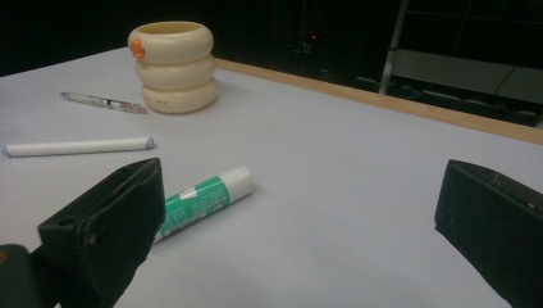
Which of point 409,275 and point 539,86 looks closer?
point 409,275

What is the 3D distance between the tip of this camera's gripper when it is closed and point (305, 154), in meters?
0.18

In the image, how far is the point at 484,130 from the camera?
1.248 ft

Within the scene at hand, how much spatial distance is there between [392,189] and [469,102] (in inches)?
76.10

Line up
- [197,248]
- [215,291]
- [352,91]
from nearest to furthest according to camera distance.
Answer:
1. [215,291]
2. [197,248]
3. [352,91]

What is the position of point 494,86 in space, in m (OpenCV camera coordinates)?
(1.143, -0.342, 1.410)

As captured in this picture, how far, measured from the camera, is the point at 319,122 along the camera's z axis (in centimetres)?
35.1

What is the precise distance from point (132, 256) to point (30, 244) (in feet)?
0.65

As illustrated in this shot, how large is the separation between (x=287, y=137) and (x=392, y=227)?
0.15 meters

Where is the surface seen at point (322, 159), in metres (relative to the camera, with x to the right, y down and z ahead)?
(0.053, 0.006, 0.287)

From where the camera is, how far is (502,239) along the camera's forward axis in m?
0.07

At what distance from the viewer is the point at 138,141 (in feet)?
0.97

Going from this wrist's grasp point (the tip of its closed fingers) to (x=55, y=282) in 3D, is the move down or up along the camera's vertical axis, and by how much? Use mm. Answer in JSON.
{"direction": "down", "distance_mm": 19}

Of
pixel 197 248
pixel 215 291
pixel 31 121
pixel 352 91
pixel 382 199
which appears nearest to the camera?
pixel 215 291

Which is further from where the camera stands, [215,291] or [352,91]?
[352,91]

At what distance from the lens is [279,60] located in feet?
5.46

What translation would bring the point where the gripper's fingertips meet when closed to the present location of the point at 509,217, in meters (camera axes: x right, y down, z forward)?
(0.047, 0.008, -0.047)

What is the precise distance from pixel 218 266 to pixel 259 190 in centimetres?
7.9

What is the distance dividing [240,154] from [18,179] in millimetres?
208

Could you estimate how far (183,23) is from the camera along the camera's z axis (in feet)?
1.24

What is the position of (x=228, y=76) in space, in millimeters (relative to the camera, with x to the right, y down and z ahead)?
(-74, -135, 488)

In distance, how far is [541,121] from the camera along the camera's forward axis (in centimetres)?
133.8

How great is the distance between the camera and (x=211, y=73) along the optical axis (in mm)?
364

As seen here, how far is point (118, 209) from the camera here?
0.205 feet

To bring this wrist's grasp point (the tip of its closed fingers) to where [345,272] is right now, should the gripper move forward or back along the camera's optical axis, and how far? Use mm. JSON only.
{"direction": "forward", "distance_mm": 72}

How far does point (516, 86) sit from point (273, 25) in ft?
4.15

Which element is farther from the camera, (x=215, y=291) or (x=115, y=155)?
(x=115, y=155)
